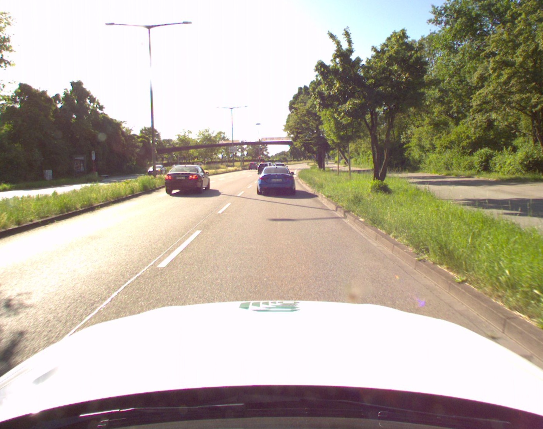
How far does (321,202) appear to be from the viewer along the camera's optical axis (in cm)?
1436

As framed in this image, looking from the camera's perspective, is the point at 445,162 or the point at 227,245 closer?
the point at 227,245

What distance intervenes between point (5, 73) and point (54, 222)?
3.92m

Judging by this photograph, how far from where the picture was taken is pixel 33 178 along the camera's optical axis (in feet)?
137

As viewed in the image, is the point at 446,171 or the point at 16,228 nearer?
the point at 16,228

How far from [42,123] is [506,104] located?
45.6 meters

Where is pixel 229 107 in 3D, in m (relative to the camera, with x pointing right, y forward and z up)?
(-8.06, 67.72, 19.94)

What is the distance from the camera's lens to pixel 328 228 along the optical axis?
887cm

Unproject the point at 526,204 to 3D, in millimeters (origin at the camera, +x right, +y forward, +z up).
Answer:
(6686, 9934, 296)

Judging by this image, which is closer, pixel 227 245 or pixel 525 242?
pixel 525 242

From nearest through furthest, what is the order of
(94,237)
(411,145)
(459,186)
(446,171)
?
1. (94,237)
2. (459,186)
3. (446,171)
4. (411,145)

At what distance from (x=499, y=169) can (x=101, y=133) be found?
54.1 m

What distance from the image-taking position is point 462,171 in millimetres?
24995

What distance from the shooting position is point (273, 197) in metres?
16.9

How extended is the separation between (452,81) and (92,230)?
27.3 metres

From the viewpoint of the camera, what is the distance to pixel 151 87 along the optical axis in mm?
26541

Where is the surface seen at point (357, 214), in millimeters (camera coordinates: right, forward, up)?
(2244, 9819, 42)

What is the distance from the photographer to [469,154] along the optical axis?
25.8 m

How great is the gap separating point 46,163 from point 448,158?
44019 mm

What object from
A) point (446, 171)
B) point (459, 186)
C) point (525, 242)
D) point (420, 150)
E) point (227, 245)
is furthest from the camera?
point (420, 150)

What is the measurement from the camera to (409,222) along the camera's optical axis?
7.04 m

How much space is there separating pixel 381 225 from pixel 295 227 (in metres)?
2.20

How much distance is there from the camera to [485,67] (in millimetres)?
18923
